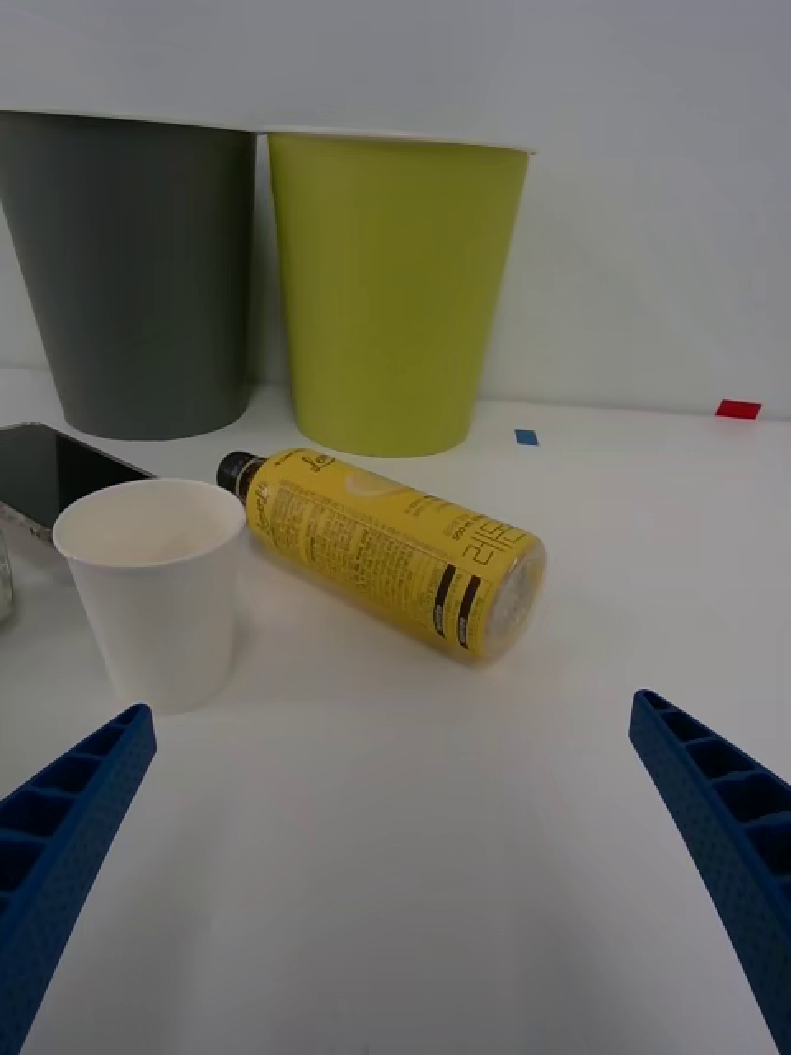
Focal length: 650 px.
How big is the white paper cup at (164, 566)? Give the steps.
Real span: about 9.9 cm
Opposite edges: (130, 483), (216, 689)
Apparent span = sqrt((216 - 130)^2 + (689 - 483)^2) = 223 px
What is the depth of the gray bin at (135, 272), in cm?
47.1
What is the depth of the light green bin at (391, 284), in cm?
46.6
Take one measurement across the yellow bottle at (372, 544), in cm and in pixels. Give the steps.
Real span: about 6.4 cm
Opposite edges: (351, 596), (397, 483)
Apparent span = sqrt((397 - 351)^2 + (596 - 483)^2) = 122 px
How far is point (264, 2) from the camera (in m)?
0.509
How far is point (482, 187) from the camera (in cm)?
43.1
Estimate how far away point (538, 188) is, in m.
0.580
